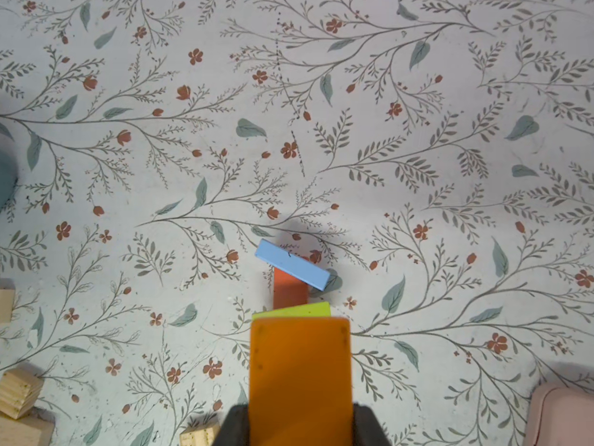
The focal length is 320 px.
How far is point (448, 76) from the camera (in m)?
0.31
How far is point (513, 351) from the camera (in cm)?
26.6
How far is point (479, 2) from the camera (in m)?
0.32
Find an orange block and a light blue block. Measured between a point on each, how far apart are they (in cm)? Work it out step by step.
Orange block: pixel (300, 406), depth ≈ 8.5 cm
Light blue block: pixel (284, 260), depth ≈ 25.0 cm
Difference in the image plane ≈ 3.0 cm
Depth difference = 25.0 − 8.5 = 16.5 cm
Distance = √(difference in the image plane² + depth difference²) = √(3.0² + 16.5²) = 16.8 cm
